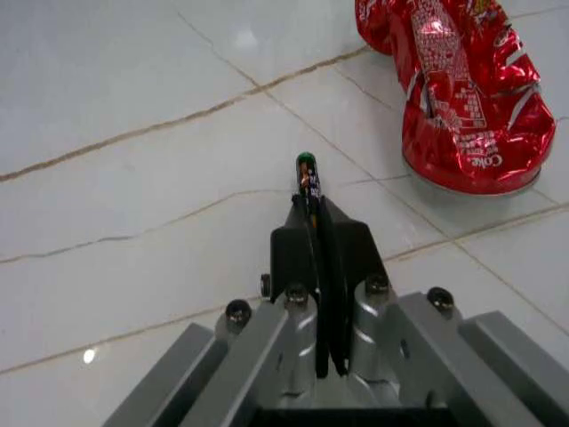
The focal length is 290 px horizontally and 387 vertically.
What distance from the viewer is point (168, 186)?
15.9 cm

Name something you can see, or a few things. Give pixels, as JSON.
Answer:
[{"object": "red wrapper", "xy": [453, 89]}]

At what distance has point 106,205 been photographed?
159 mm

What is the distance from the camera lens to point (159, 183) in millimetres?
159
